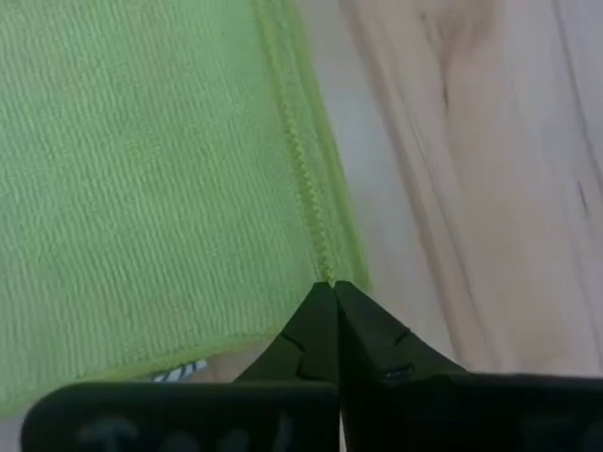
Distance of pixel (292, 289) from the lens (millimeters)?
128 mm
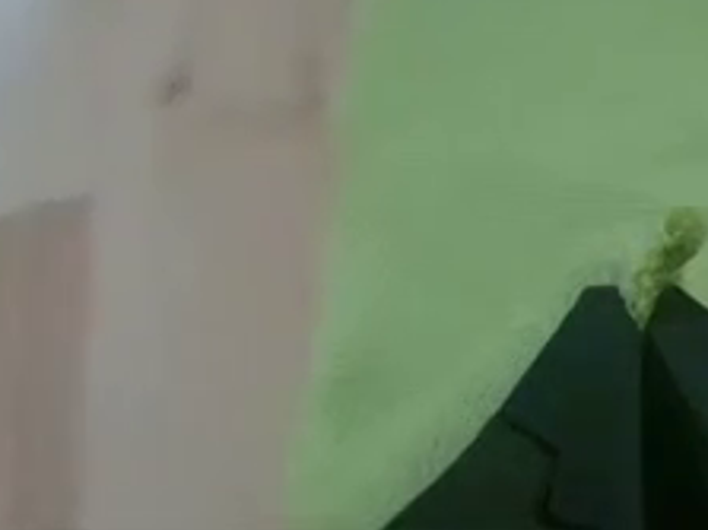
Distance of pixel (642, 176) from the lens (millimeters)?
186 mm
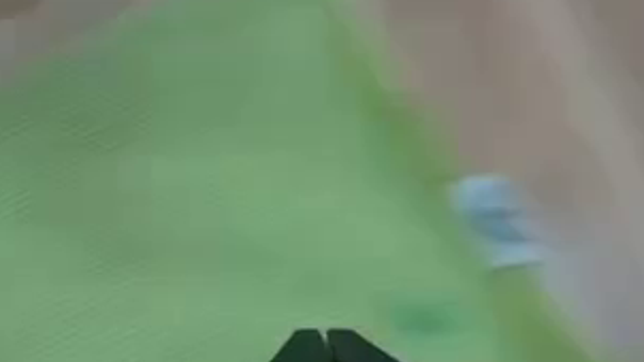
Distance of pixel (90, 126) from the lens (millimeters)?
180 mm
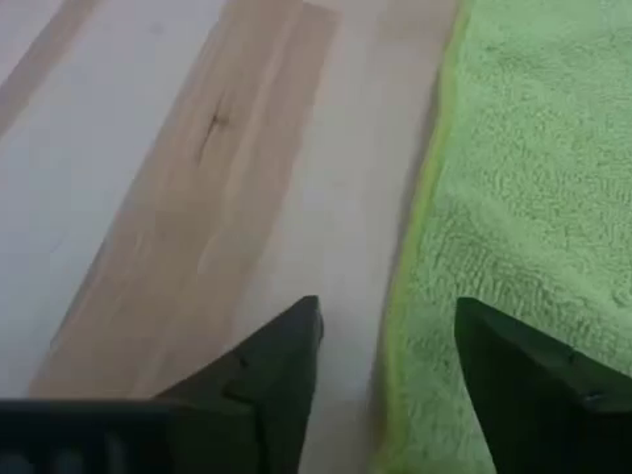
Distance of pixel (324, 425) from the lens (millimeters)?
101 mm
